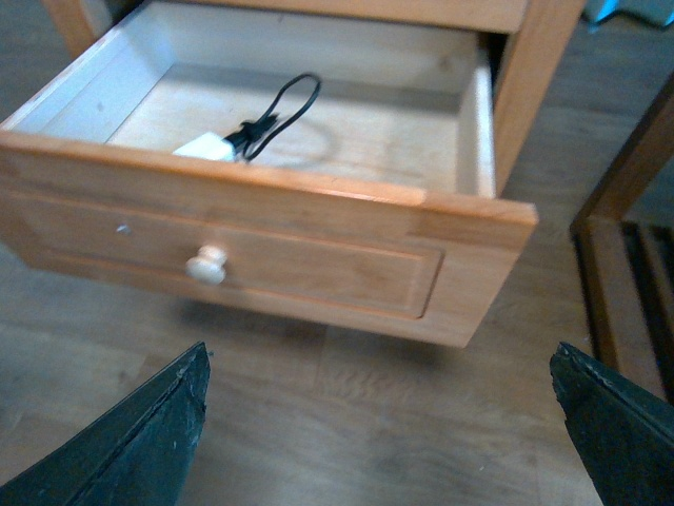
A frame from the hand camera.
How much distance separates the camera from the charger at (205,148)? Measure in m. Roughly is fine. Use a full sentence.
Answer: Relative to the camera, the charger at (205,148) sits at a depth of 0.38 meters.
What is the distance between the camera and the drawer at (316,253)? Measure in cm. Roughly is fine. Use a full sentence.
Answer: The drawer at (316,253) lies at roughly 26 centimeters from the camera.
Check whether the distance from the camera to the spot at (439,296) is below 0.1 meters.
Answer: No
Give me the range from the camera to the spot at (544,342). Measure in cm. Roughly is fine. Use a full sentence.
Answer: The depth of the spot at (544,342) is 61 centimeters.
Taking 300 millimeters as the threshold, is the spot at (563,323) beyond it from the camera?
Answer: Yes
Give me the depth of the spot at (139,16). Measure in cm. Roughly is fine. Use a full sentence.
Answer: Along the camera's viewing axis, the spot at (139,16) is 42 centimeters out.
